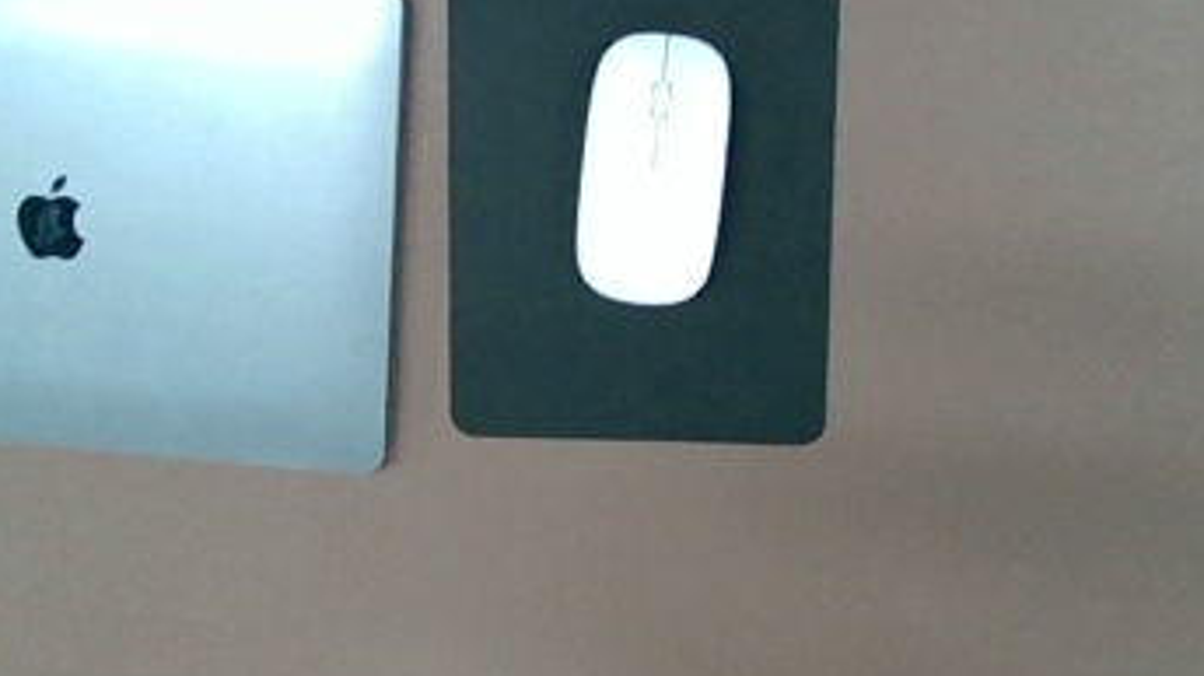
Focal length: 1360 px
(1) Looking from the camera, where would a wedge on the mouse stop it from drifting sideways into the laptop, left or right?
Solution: Left
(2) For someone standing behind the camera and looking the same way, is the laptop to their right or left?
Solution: Left
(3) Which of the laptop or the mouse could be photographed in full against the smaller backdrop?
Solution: The mouse
